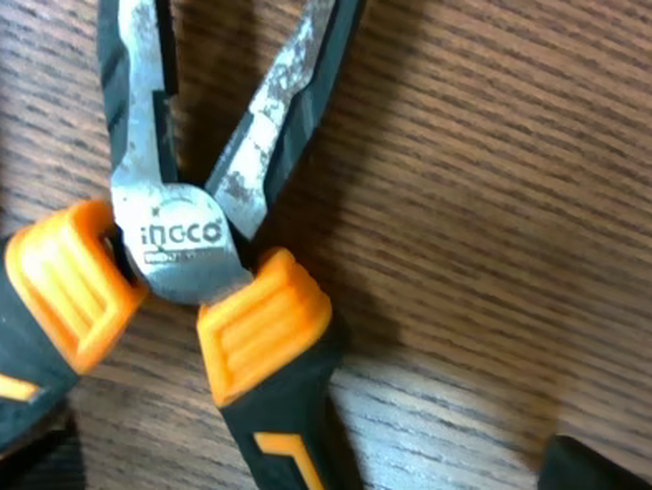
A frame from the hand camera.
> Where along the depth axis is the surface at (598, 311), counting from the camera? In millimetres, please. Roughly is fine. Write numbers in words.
Ninety-two millimetres.
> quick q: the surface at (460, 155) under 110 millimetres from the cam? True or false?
True.
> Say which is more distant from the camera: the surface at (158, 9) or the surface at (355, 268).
The surface at (355, 268).
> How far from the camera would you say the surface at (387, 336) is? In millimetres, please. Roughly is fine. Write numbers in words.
Ninety-two millimetres.
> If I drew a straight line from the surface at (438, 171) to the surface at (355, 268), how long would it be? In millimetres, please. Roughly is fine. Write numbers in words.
Twenty millimetres.
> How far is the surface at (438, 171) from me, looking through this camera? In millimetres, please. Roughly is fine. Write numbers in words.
Eighty-five millimetres.
